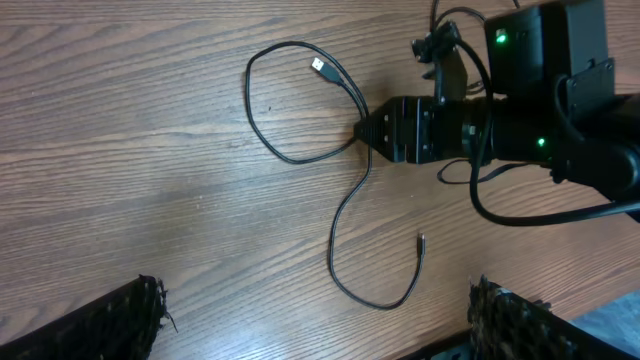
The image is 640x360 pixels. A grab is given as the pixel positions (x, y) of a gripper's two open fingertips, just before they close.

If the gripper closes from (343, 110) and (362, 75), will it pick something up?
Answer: No

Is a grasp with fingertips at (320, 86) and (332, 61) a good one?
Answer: Yes

